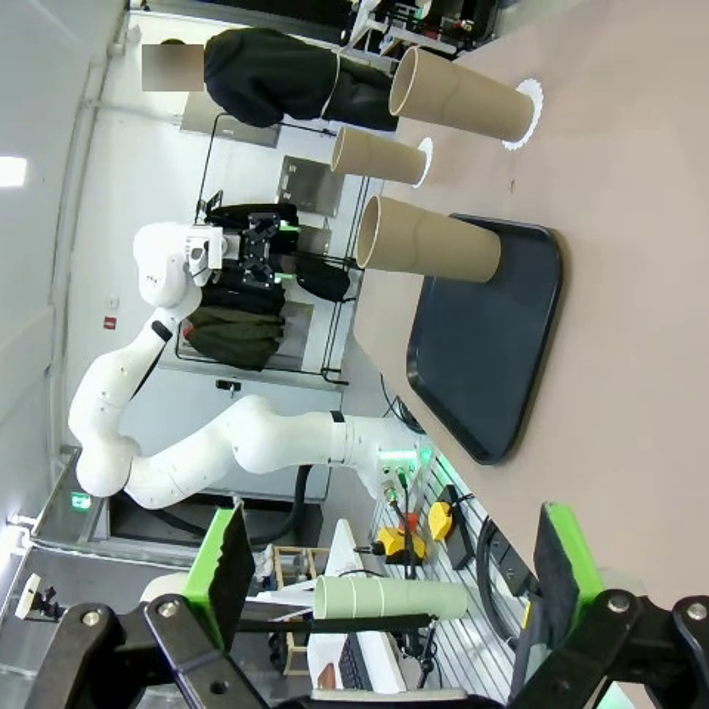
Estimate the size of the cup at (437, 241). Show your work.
Physical span ≈ 17.0 cm
Opposite edges: (359, 229), (499, 252)
Apparent span = √((499 - 359)² + (252 - 229)²) = 142 px
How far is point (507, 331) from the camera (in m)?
0.584
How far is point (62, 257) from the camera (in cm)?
359.4
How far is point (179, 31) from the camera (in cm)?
345.4
